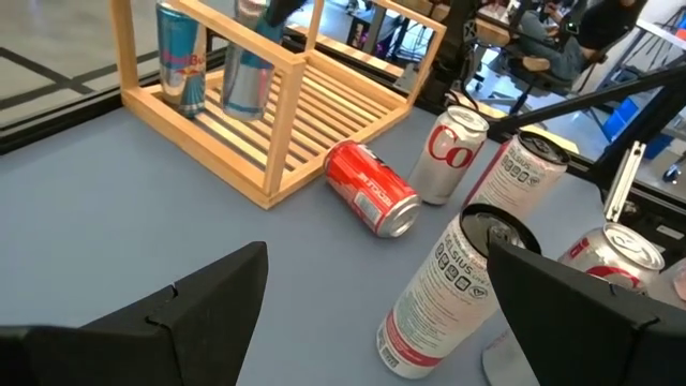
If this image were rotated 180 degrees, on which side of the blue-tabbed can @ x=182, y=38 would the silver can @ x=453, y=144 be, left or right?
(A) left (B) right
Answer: (A)
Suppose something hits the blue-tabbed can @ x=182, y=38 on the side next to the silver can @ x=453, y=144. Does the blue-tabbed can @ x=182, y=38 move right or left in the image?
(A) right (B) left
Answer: (B)
